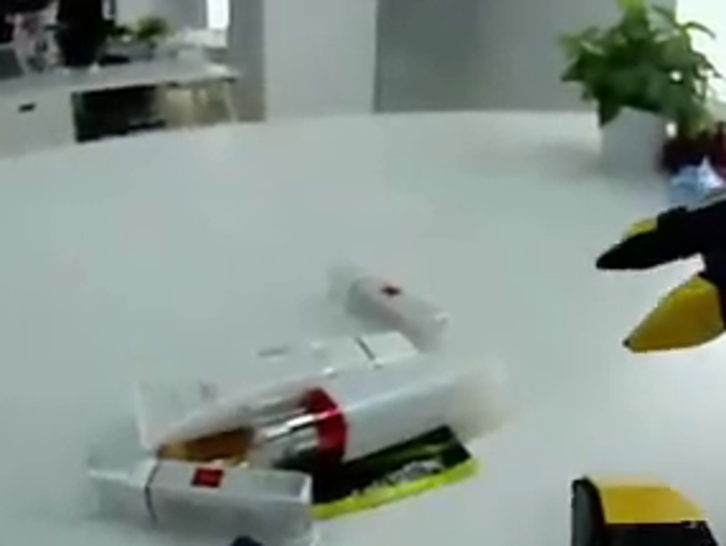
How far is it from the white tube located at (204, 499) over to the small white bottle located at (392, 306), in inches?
Approximately 9.0 in.
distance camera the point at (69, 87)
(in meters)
Approximately 2.024 m.
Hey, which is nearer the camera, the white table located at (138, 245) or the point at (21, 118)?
The white table located at (138, 245).
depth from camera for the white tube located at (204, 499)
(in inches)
Approximately 9.5 in.
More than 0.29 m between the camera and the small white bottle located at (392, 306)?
Yep.
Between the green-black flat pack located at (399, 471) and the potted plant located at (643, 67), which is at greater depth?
The potted plant.
